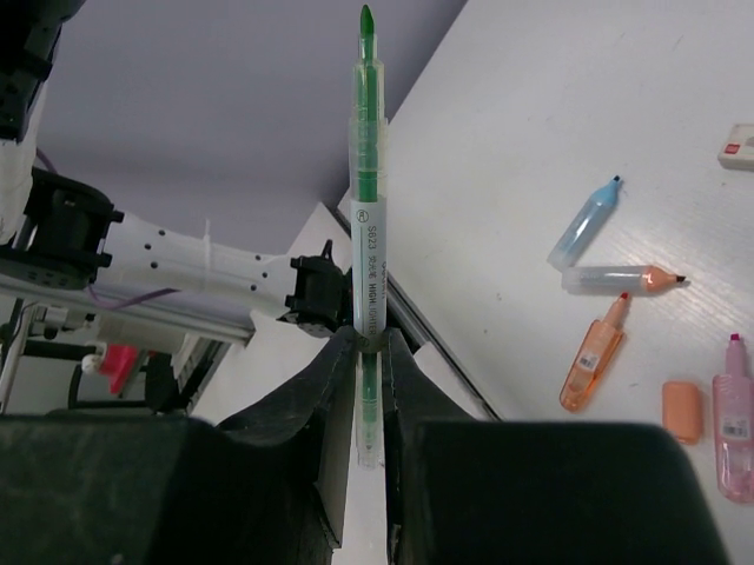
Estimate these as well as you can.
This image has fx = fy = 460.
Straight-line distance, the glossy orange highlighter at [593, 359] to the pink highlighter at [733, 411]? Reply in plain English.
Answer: Somewhere around 10.5cm.
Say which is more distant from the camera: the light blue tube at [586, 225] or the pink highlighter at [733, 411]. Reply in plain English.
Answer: The light blue tube, by depth.
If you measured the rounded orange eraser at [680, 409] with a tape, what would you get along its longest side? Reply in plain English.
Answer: I'd guess 4.4cm.
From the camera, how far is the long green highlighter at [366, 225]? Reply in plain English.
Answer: Its depth is about 12.3cm.
